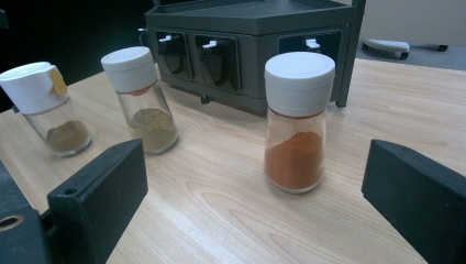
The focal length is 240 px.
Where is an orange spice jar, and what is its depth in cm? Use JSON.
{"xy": [300, 72], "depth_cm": 19.5}
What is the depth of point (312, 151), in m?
0.23
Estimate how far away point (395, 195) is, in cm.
8.2
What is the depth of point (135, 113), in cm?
31.2
